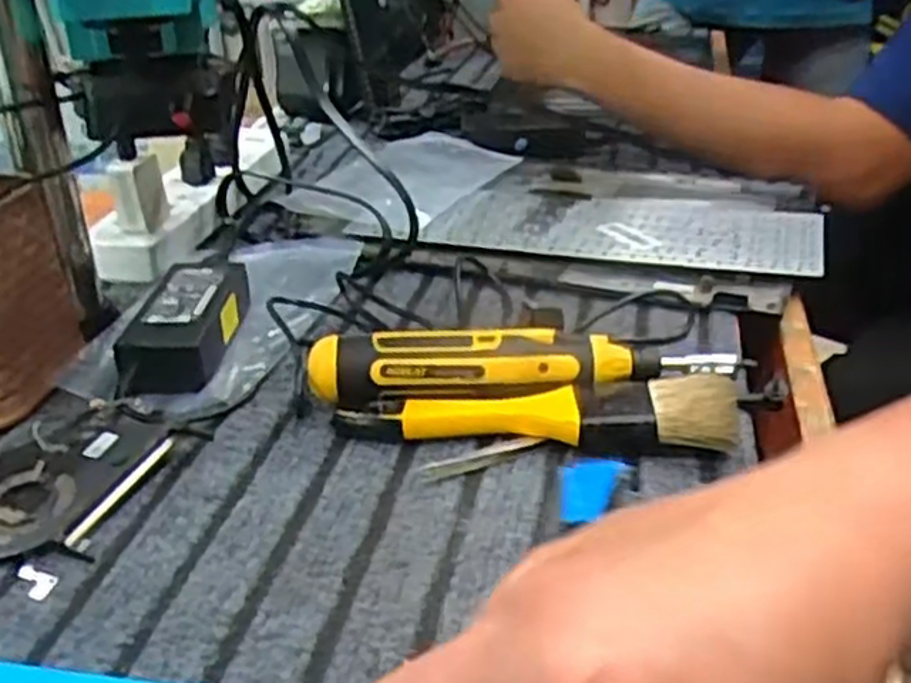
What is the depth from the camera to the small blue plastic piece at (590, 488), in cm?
32.1
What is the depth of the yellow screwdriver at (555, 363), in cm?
47.6
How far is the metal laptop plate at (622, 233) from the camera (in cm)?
66.4
